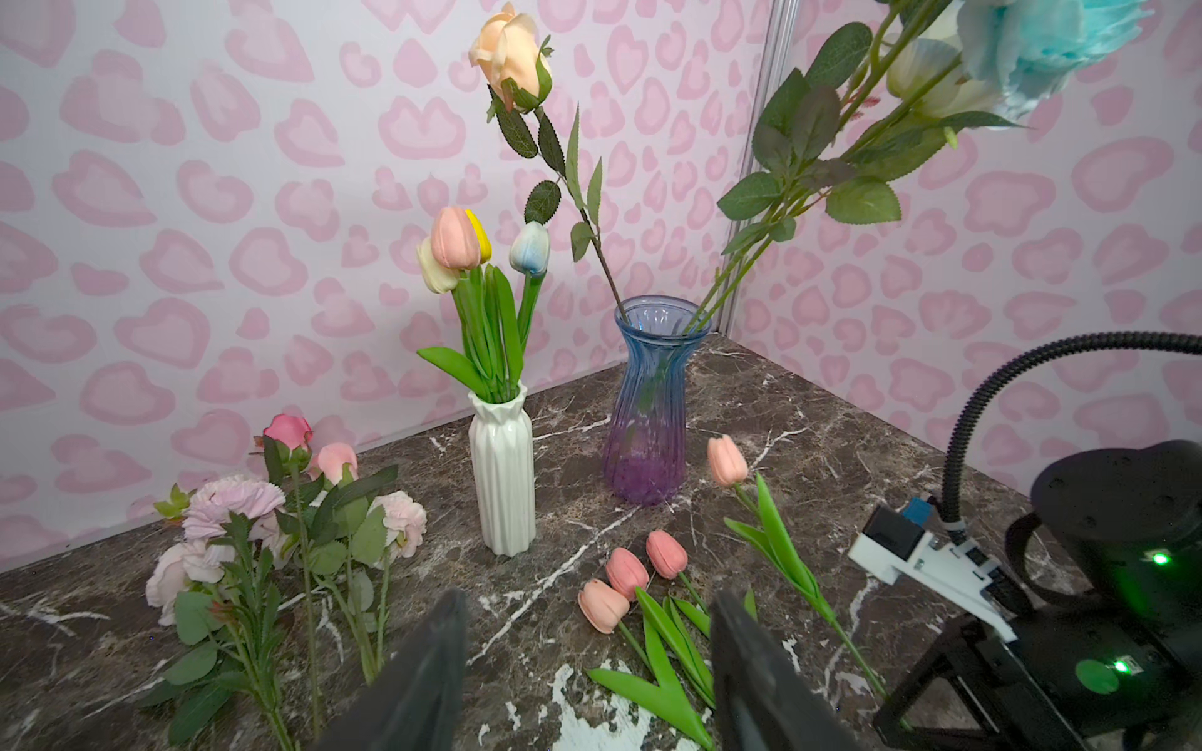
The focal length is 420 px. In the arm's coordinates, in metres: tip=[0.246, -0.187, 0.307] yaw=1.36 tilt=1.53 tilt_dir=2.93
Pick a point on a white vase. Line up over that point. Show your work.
White vase: pixel (498, 434)
Going straight down, the gripper lands: below the picture
Error right in the picture ≈ -0.076 m
Error up in the picture ≈ 0.247 m
Picture right, in the arm's axes = (cos(yaw), sin(yaw)) = (cos(1.36), sin(1.36)) = (0.209, 0.978)
Picture up, in the arm's axes = (-sin(yaw), cos(yaw)) = (-0.978, 0.209)
Move = error right × picture right + error up × picture up = -0.076 × (0.209, 0.978) + 0.247 × (-0.978, 0.209) = (-0.257, -0.023) m
New position = tip + move = (0.246, -0.187) + (-0.257, -0.023) = (-0.011, -0.210) m
Distance to move = √((-0.257)² + (-0.023)²) = 0.258 m
Lined up before moving (within 0.02 m)? 0.258 ≥ 0.02, so no
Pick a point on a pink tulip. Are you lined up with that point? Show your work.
Pink tulip: pixel (603, 606)
Going straight down, the gripper lands: below the picture
Error right in the picture ≈ 0.023 m
Error up in the picture ≈ 0.177 m
Picture right, in the arm's axes = (cos(yaw), sin(yaw)) = (cos(1.36), sin(1.36)) = (0.209, 0.978)
Picture up, in the arm's axes = (-sin(yaw), cos(yaw)) = (-0.978, 0.209)
Move = error right × picture right + error up × picture up = 0.023 × (0.209, 0.978) + 0.177 × (-0.978, 0.209) = (-0.168, 0.059) m
New position = tip + move = (0.246, -0.187) + (-0.168, 0.059) = (0.078, -0.128) m
Distance to move = √((-0.168)² + 0.059²) = 0.178 m
Lined up (within 0.02 m)? 0.178 ≥ 0.02, so no
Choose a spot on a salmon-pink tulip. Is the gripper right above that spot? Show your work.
Salmon-pink tulip: pixel (670, 559)
Going straight down, the gripper lands: below the picture
Error right in the picture ≈ 0.091 m
Error up in the picture ≈ 0.226 m
Picture right, in the arm's axes = (cos(yaw), sin(yaw)) = (cos(1.36), sin(1.36)) = (0.209, 0.978)
Picture up, in the arm's axes = (-sin(yaw), cos(yaw)) = (-0.978, 0.209)
Move = error right × picture right + error up × picture up = 0.091 × (0.209, 0.978) + 0.226 × (-0.978, 0.209) = (-0.202, 0.136) m
New position = tip + move = (0.246, -0.187) + (-0.202, 0.136) = (0.044, -0.051) m
Distance to move = √((-0.202)² + 0.136²) = 0.244 m
Lined up (within 0.02 m)? 0.244 ≥ 0.02, so no
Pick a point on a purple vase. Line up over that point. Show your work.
Purple vase: pixel (645, 447)
Going straight down, the gripper lands: below the picture
Error right in the picture ≈ 0.071 m
Error up in the picture ≈ 0.320 m
Picture right, in the arm's axes = (cos(yaw), sin(yaw)) = (cos(1.36), sin(1.36)) = (0.209, 0.978)
Picture up, in the arm's axes = (-sin(yaw), cos(yaw)) = (-0.978, 0.209)
Move = error right × picture right + error up × picture up = 0.071 × (0.209, 0.978) + 0.320 × (-0.978, 0.209) = (-0.298, 0.136) m
New position = tip + move = (0.246, -0.187) + (-0.298, 0.136) = (-0.052, -0.051) m
Distance to move = √((-0.298)² + 0.136²) = 0.328 m
Lined up before moving (within 0.02 m)? 0.328 ≥ 0.02, so no
